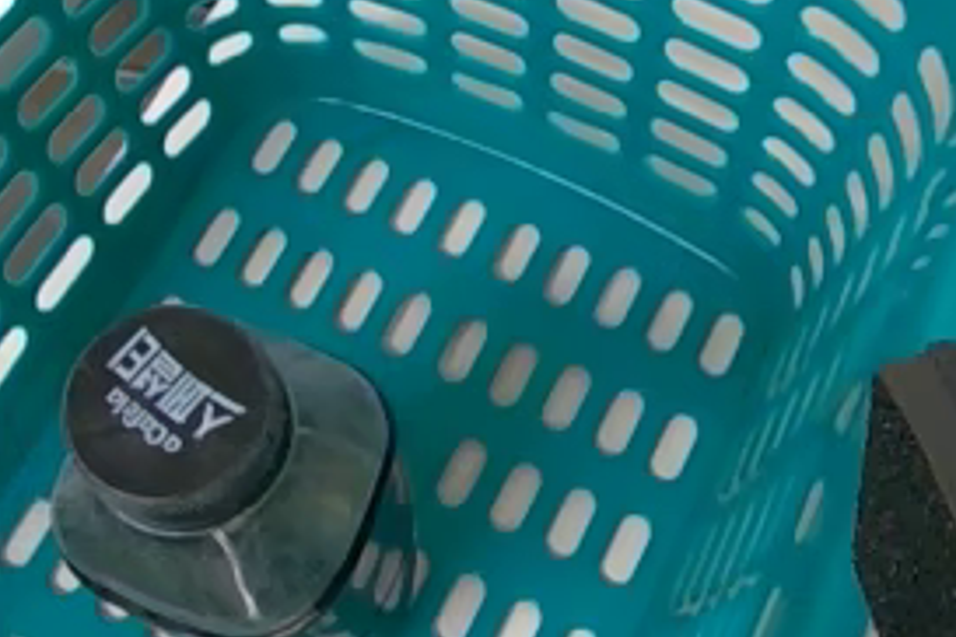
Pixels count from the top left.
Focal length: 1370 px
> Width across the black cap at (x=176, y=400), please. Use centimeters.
3.8 centimeters.
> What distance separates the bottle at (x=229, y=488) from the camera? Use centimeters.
24.6 centimeters.
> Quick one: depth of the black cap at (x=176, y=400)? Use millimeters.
249 millimeters.
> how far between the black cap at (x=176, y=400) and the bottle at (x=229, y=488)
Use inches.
0.7 inches.
